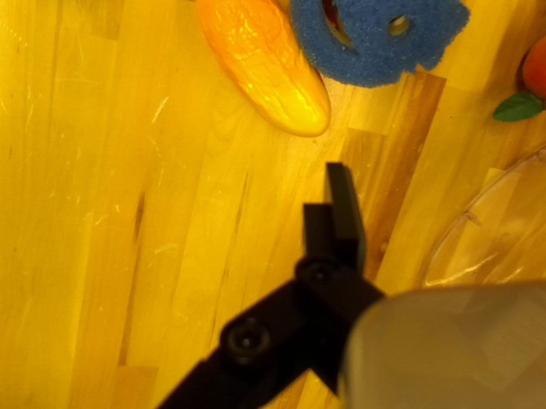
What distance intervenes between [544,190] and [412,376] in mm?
427

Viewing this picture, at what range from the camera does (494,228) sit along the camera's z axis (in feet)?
1.407

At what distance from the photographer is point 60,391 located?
15.86 inches

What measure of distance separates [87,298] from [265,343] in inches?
12.66

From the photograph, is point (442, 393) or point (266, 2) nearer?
point (442, 393)

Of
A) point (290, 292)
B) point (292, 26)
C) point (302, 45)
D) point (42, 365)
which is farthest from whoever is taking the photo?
point (42, 365)

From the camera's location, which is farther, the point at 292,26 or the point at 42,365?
the point at 42,365

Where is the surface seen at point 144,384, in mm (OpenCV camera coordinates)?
(-114, 160, 419)

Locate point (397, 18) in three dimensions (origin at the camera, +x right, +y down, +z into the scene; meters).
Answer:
(0.069, -0.103, 0.253)

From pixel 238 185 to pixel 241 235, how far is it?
0.044 m

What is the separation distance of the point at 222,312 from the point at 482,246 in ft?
0.817

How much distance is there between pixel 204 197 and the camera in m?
0.361

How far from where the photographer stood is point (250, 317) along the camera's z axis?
97 millimetres

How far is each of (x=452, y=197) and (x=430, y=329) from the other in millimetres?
365

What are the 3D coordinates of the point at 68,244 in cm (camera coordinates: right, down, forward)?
(-15.4, 3.0, 35.4)

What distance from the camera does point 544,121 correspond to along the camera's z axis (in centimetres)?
39.6

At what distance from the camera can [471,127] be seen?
0.385 metres

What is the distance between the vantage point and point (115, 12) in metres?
0.299

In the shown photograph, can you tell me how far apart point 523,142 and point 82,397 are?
1.458 feet

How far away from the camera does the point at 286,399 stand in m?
0.463

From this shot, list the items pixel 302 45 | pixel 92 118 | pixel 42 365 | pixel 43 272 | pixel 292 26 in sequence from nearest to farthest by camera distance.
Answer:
pixel 302 45, pixel 292 26, pixel 92 118, pixel 43 272, pixel 42 365

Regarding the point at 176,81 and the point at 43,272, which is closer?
the point at 176,81

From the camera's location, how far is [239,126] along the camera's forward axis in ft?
1.131
